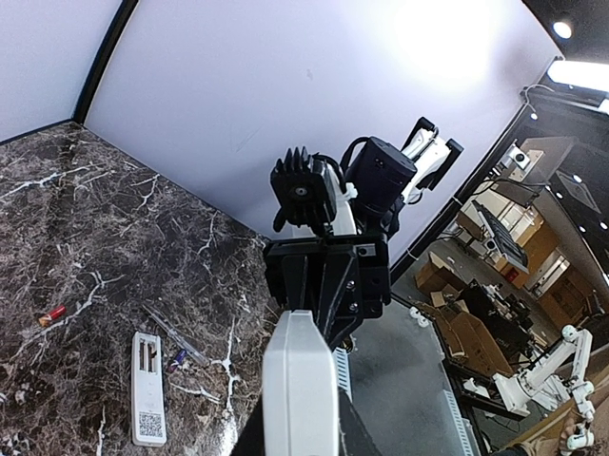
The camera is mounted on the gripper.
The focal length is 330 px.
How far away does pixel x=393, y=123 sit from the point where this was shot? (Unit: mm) 749
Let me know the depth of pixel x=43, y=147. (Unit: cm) 53.6
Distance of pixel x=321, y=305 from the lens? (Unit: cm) 20.8
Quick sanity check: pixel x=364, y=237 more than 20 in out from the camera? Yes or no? No
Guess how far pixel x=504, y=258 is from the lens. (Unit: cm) 69.0
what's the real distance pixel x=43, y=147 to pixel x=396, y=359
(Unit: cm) 93.0
